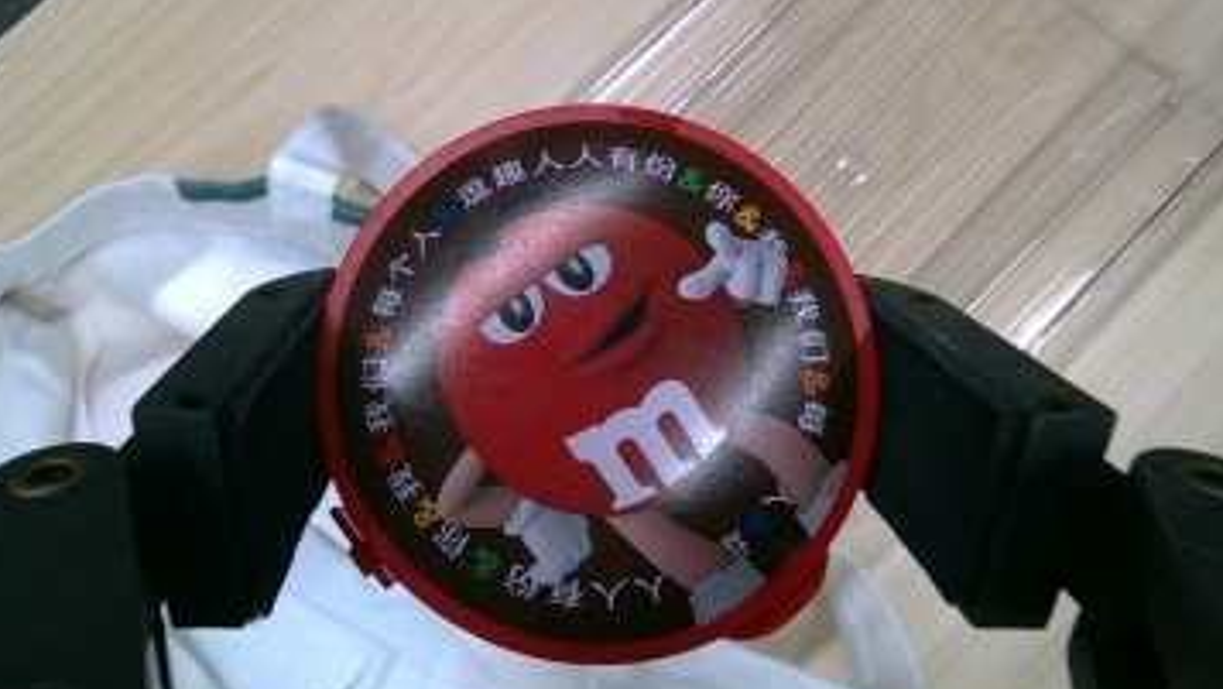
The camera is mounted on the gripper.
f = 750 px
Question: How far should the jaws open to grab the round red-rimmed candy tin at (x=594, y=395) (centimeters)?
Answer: Best guess: 6.6 cm.

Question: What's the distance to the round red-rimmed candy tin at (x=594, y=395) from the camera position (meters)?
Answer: Looks like 0.087 m.

